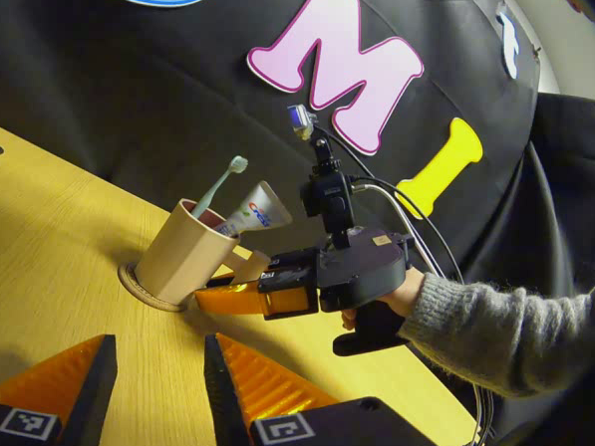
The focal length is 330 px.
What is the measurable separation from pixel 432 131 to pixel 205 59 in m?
0.576

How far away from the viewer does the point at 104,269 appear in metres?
0.281

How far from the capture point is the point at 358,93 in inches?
23.63

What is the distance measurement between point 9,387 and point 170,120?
0.521 metres

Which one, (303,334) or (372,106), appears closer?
(303,334)

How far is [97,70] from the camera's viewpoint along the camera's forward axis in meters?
0.386

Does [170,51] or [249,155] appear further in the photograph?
[249,155]

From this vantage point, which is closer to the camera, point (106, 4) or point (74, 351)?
point (74, 351)

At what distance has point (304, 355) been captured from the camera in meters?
0.405

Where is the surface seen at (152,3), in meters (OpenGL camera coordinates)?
(-0.185, 0.394, -0.352)

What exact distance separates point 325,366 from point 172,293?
0.253 m

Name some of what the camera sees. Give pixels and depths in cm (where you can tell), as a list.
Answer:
- tan cup [184,252]: 29.1 cm
- green toothbrush [217,186]
- round coaster [141,292]: 28.6 cm

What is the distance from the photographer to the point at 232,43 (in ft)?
1.475

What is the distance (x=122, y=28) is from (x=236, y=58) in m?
0.201

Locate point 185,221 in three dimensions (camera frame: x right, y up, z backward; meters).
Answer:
(-0.105, 0.001, -0.287)

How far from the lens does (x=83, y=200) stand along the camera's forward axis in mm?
379

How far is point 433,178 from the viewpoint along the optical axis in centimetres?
80.1

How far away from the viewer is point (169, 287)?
0.979 feet
